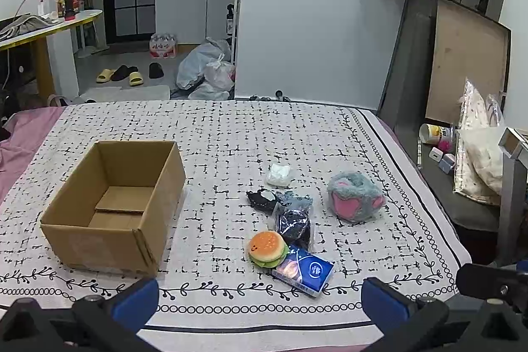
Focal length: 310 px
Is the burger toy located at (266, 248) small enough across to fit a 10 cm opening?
Yes
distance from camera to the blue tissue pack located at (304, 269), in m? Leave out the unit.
0.418
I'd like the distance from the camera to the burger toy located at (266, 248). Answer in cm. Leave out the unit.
42.3
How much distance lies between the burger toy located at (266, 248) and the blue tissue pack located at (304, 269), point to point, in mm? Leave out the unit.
59
